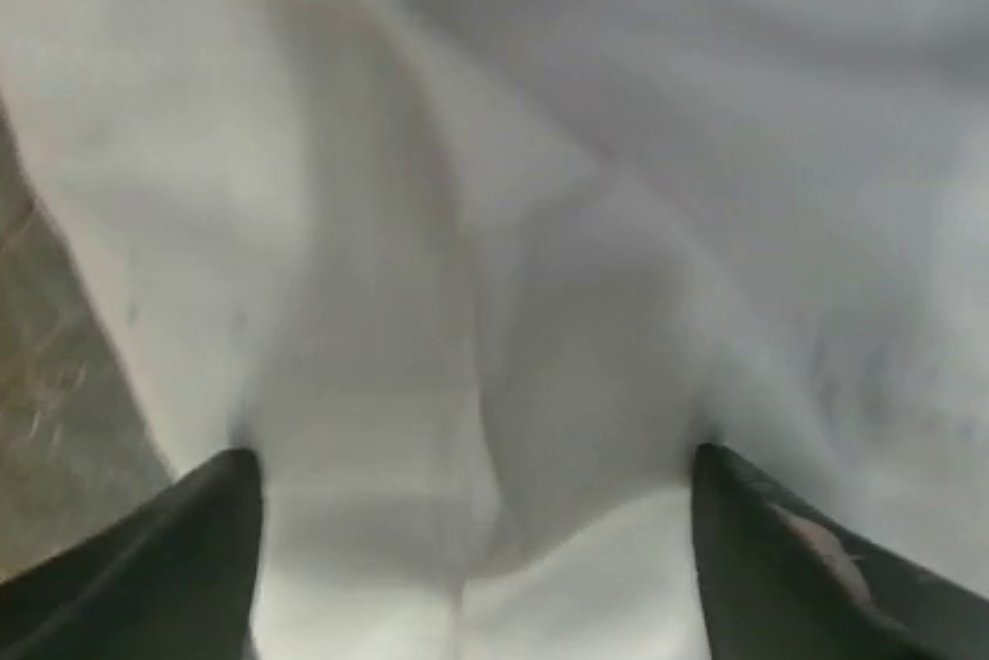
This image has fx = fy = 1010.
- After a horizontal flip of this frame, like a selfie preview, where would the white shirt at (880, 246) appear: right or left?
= left
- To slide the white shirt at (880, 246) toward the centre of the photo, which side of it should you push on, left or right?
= right
